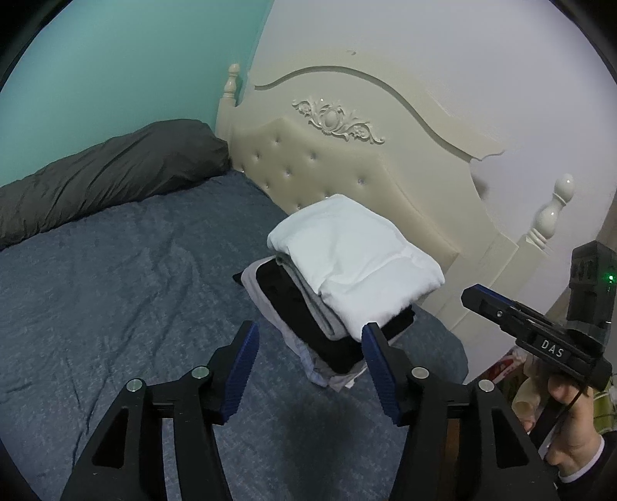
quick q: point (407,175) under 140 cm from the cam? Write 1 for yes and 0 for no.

1

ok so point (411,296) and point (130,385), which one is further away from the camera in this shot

point (411,296)

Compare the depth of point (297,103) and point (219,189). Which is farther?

point (219,189)

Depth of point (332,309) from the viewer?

32.6 cm

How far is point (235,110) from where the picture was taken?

94.4 cm

